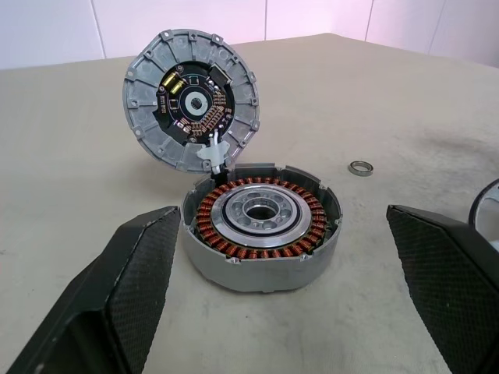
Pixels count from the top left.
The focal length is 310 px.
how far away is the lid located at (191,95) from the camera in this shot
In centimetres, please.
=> 15.8cm
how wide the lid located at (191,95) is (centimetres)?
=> 7.0cm
